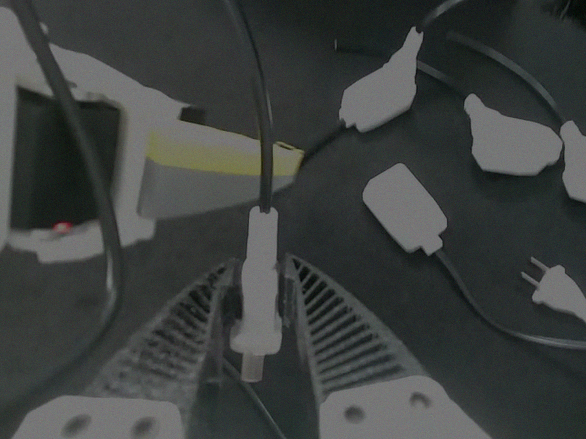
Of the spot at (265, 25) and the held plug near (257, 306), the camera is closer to the held plug near (257, 306).
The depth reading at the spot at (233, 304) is 11.7 cm.
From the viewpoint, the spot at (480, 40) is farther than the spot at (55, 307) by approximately 10.2 cm.
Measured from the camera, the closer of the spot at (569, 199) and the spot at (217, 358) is the spot at (217, 358).
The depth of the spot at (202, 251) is 26.3 cm.
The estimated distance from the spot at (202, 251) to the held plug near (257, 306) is 14.8 cm.
